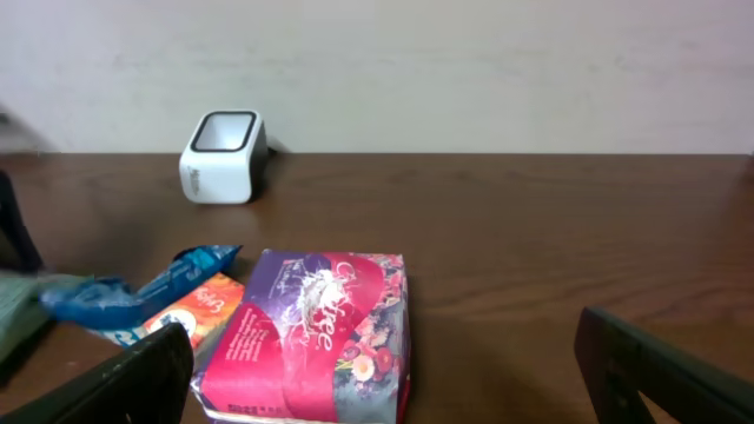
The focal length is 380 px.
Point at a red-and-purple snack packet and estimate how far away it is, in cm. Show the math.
Pixel: (308, 363)
Edges: (223, 336), (408, 336)
Size in pixels = 408 − 223 = 185 px
Actual size ≈ 11.4 cm
Depth = focal length × actual size ÷ size in pixels = 380 × 11.4 ÷ 185 = 23.4 cm
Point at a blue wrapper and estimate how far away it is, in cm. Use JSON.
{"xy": [100, 305], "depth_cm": 27.2}
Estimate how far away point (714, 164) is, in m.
0.552
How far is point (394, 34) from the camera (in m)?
0.505
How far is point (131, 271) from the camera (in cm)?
37.4
